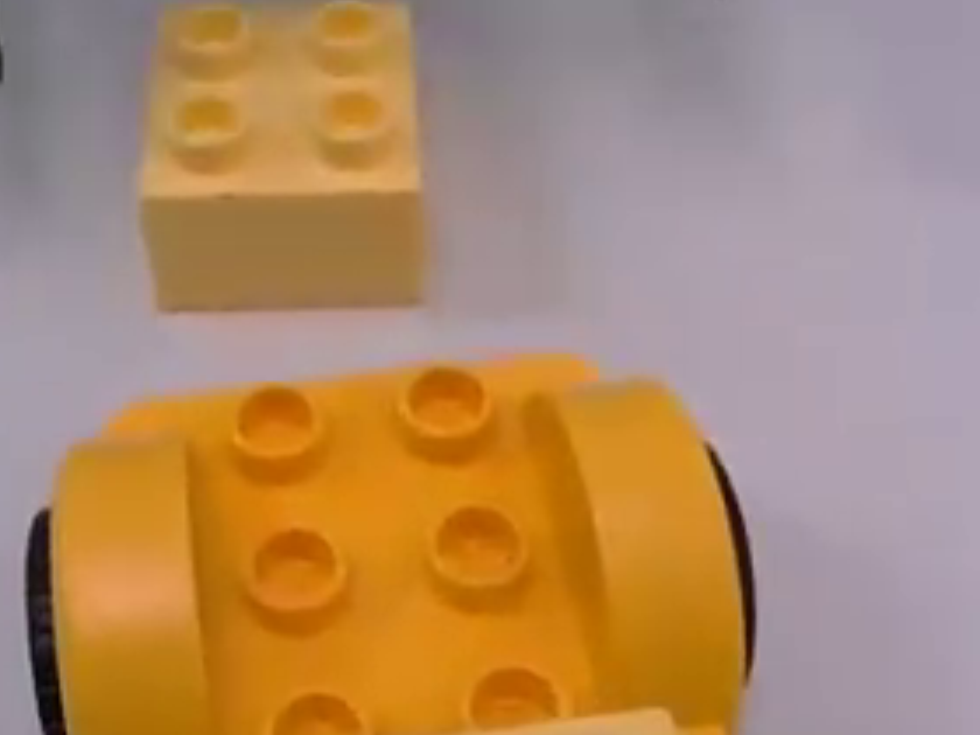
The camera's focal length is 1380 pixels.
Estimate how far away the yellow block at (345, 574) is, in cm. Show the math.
Physical size ≈ 5.5 cm
Edge pixels: (55, 613), (728, 525)
Size in pixels = √((728 - 55)² + (613 - 525)²) = 679 px
Distance = focal length × physical size / size in pixels = 1380 × 5.5 / 679 = 11.2 cm
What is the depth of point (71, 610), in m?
0.109
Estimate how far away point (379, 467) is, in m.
0.129
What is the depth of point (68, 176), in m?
0.185
